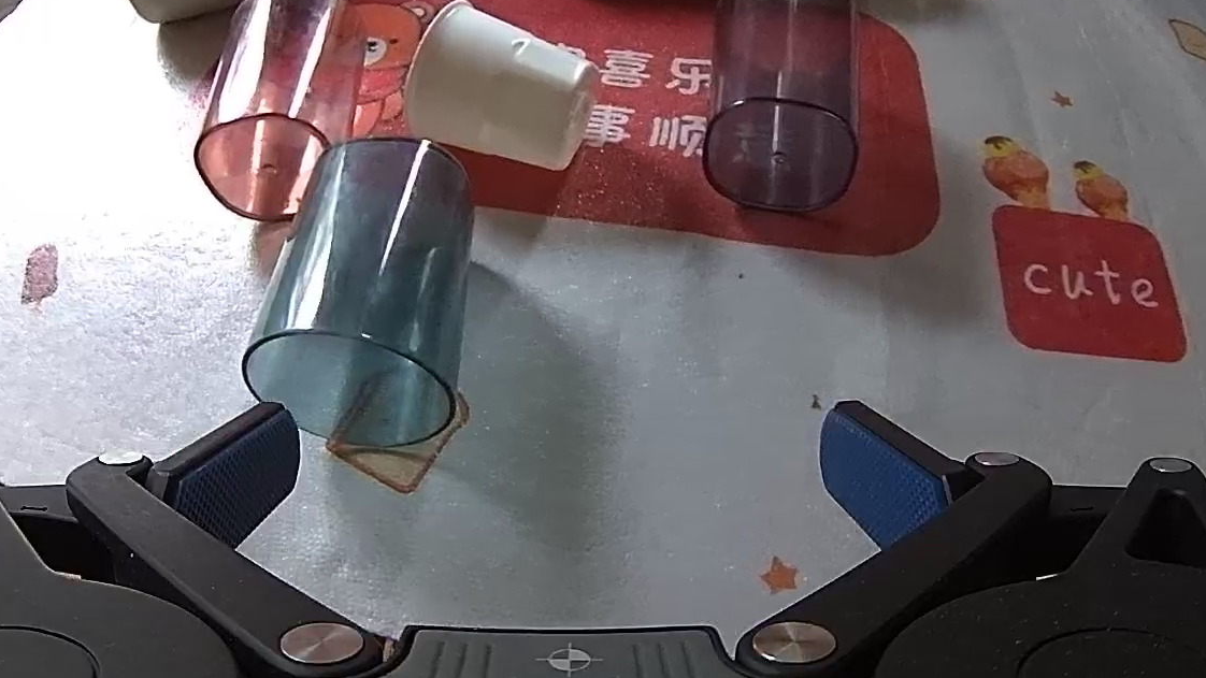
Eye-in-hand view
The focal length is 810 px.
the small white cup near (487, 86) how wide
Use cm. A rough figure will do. 5
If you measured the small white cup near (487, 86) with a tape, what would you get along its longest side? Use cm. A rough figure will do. 7
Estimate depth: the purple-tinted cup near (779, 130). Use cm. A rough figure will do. 30
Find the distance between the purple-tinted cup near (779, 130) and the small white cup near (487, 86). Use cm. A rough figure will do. 12
